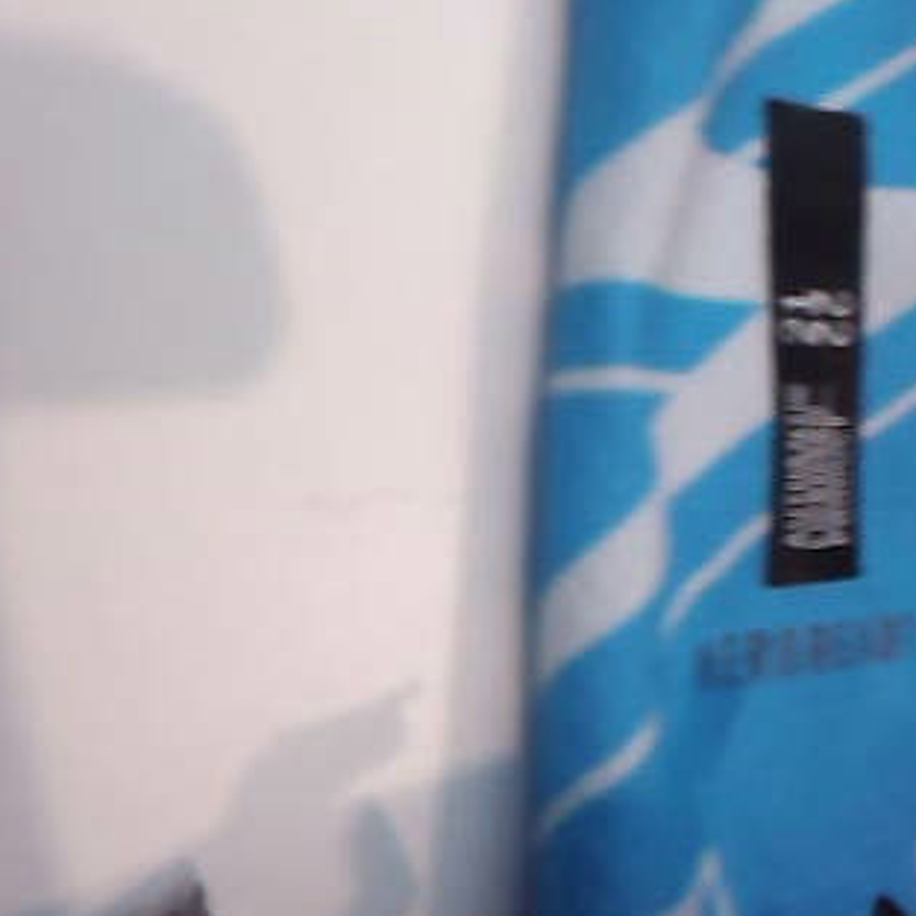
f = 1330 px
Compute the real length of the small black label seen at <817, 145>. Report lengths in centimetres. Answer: About 5.4 centimetres
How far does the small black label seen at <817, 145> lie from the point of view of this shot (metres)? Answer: About 0.152 metres
